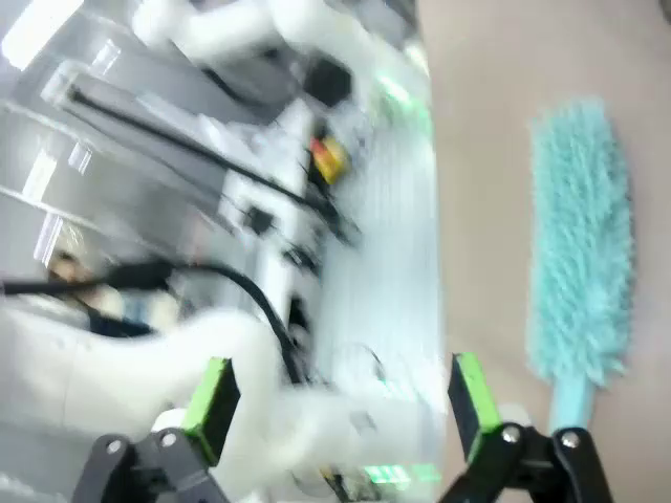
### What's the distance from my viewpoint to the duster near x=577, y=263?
It's about 0.324 metres away.

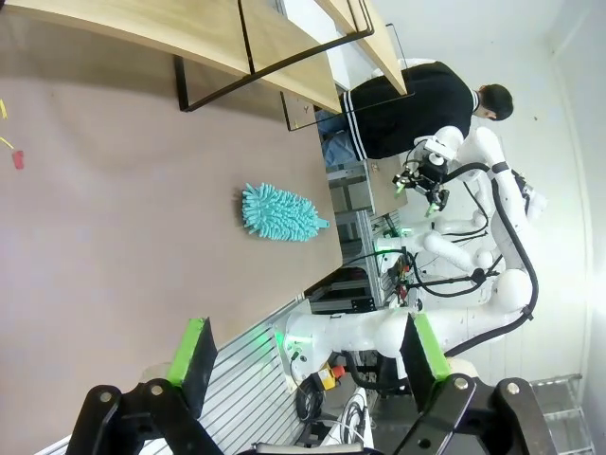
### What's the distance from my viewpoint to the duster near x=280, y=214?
It's about 0.774 metres away.

